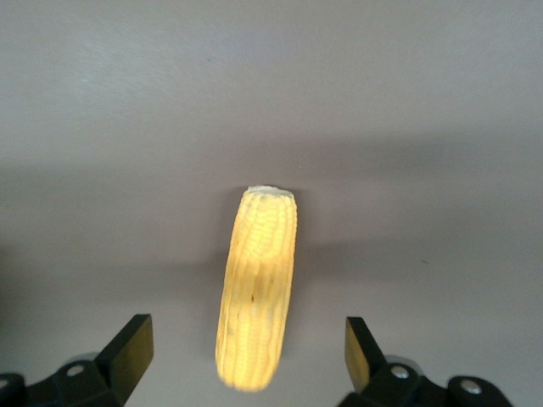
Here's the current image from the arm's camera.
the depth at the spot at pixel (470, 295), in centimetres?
26.8 centimetres.
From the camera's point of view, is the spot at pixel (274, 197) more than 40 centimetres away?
No.
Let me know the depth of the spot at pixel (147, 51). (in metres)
0.214 metres.
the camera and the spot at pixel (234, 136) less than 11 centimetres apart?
No.
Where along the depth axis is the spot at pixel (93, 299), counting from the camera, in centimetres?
26.6 centimetres.
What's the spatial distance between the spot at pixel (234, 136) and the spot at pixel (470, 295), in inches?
9.0 inches.
